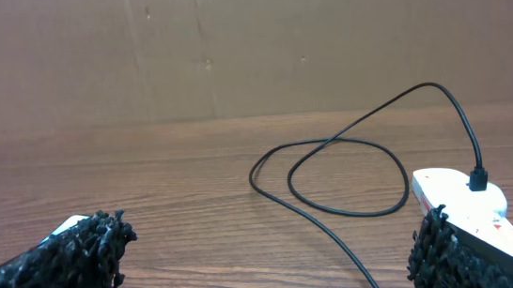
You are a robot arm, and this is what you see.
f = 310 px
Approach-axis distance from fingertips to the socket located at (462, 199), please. Looks like 0.150 m.
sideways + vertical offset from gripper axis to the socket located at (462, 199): In the gripper's frame, pointing the fingers straight at the socket located at (462, 199) calls for a shift of 0.173 m to the right and 0.111 m down.
